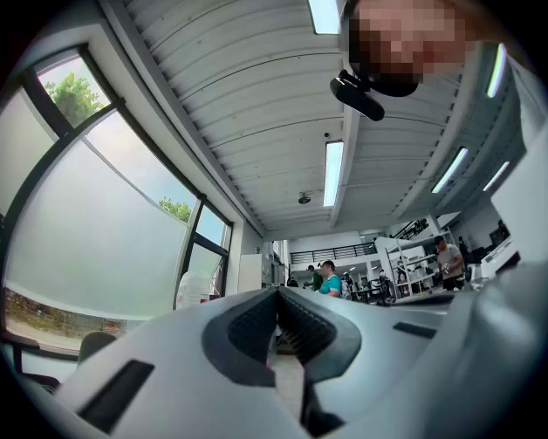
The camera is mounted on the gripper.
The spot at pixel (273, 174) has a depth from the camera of 204 cm.
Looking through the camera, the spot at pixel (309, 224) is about 344 cm away.
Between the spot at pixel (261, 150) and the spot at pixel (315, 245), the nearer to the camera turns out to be the spot at pixel (261, 150).
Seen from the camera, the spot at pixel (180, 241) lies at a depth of 149 cm.
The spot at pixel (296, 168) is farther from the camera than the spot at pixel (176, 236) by 48 cm.
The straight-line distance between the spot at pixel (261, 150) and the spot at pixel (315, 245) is 428 cm.
